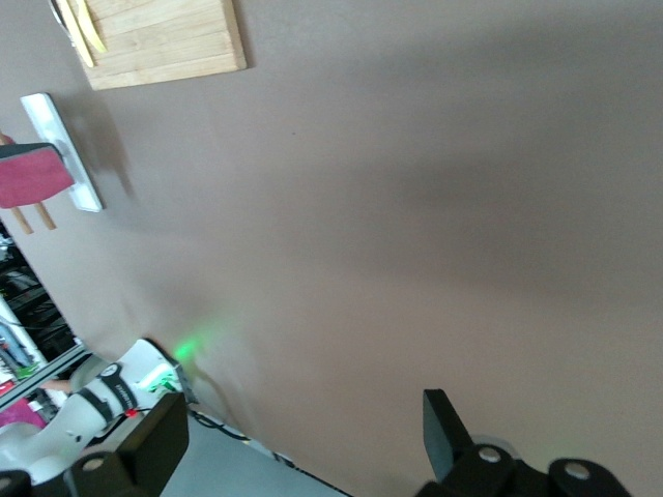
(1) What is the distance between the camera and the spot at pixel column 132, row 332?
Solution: 112.1 centimeters.
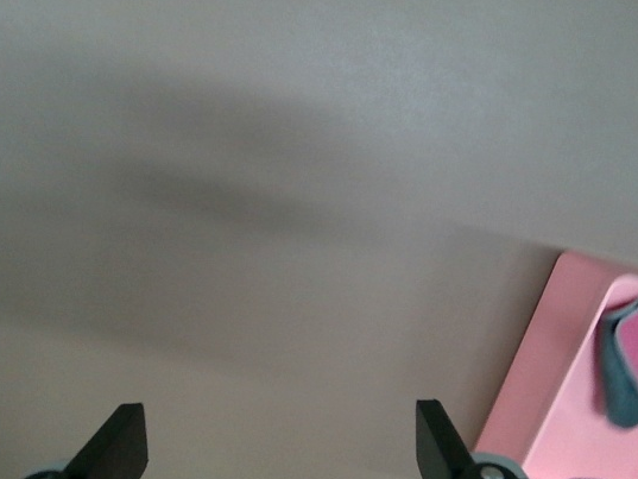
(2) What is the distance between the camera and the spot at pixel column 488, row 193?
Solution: 46.6 centimeters.
